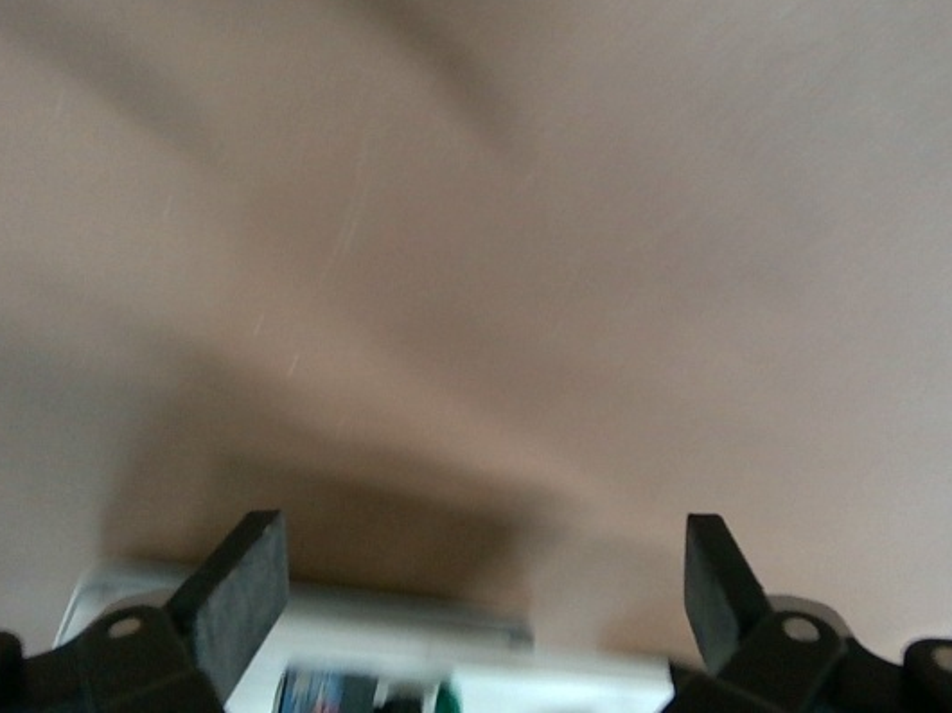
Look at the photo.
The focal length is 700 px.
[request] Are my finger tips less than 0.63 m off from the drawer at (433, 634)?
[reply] Yes
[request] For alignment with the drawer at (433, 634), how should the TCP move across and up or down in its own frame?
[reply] Left: 0.052 m, then down: 0.189 m
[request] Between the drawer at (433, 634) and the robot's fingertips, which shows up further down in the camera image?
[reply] The drawer at (433, 634)
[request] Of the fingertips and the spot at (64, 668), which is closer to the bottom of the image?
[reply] The spot at (64, 668)
